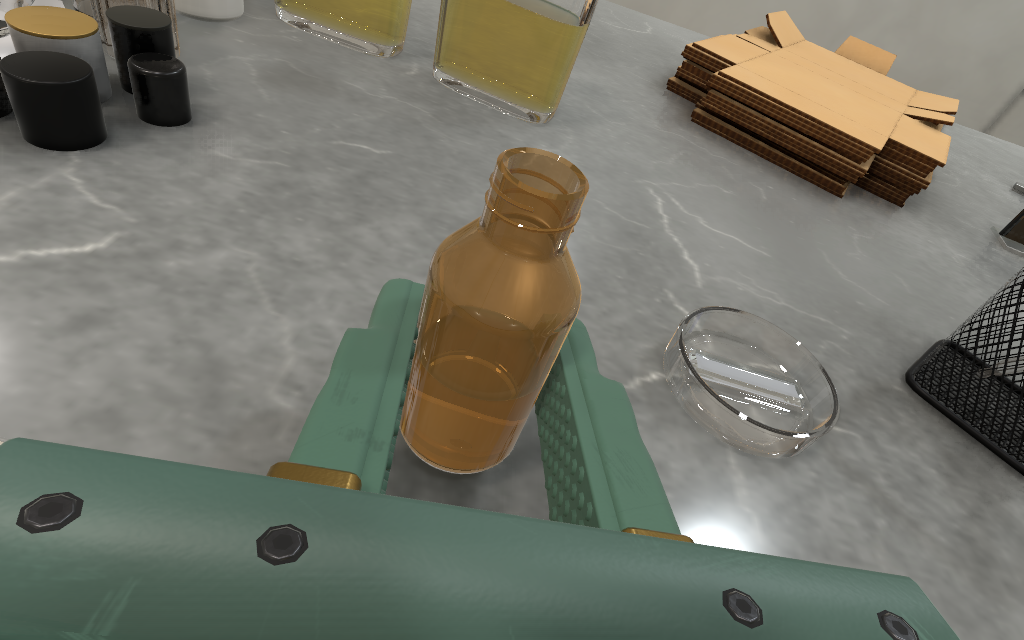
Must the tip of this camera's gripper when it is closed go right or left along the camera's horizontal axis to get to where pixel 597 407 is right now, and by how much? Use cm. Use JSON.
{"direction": "right", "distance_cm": 2.6}

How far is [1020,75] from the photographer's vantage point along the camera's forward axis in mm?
2355

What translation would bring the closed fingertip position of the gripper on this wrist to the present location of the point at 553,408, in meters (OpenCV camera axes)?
(0.018, 0.017, -0.028)

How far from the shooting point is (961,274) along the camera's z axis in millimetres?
350

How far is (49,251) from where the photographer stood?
0.563ft

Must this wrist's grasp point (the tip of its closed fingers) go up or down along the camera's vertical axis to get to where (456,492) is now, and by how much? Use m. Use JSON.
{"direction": "down", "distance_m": 0.044}

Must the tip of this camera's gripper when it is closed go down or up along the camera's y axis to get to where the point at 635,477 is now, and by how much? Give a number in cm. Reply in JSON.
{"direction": "down", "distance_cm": 2.5}

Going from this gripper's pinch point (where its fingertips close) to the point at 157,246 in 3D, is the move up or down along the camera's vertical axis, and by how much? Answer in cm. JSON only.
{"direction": "up", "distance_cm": 2.7}

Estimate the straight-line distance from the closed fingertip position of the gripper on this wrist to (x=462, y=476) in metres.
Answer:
0.041

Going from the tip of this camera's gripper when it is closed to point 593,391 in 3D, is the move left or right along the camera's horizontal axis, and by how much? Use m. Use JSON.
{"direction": "right", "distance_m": 0.026}

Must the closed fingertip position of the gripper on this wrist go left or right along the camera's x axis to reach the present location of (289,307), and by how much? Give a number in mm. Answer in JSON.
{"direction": "left", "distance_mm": 64}

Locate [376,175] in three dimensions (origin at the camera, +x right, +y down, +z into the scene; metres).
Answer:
(-0.061, -0.065, 0.251)

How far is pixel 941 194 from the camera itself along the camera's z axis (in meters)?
0.458

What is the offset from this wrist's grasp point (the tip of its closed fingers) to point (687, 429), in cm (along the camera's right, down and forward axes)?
(6.8, 3.5, 3.8)

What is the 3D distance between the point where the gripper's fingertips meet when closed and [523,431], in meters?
0.039

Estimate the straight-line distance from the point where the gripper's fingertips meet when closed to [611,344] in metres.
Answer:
0.075

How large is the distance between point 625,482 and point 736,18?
2780 mm

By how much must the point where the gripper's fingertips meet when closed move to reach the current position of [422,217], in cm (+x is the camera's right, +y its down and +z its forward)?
(-2.9, -4.6, 8.5)

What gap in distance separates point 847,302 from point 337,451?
0.282 m

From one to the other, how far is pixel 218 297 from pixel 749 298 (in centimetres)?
22.1
